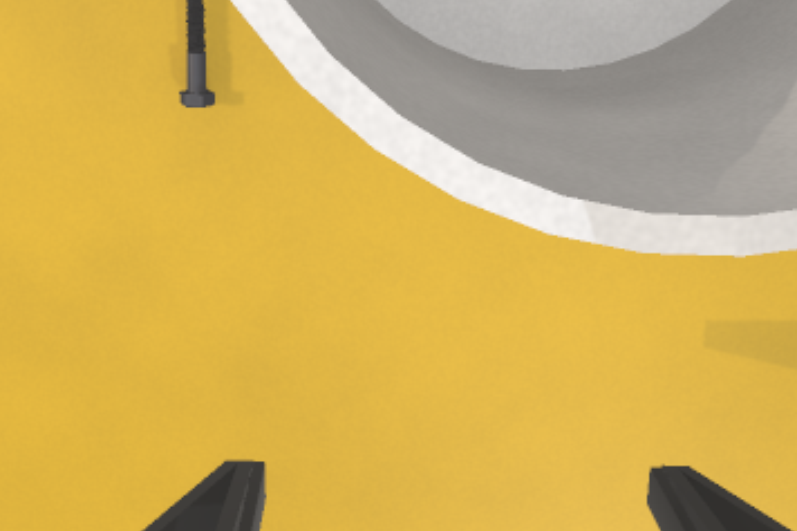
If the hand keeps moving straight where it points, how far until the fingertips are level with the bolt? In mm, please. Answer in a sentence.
The remaining forward travel before the fingers are even with the bolt is 51 millimeters.
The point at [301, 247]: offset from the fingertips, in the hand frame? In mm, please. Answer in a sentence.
In the tool frame, the point at [301, 247] is offset from the fingertips by 21 millimeters to the left, 8 millimeters up and 55 millimeters forward.
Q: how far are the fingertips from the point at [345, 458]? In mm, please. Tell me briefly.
Distance from the fingertips to the point at [345, 458]: 64 millimeters.
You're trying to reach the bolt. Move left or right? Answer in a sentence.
Relative to the gripper, the bolt is on the left.
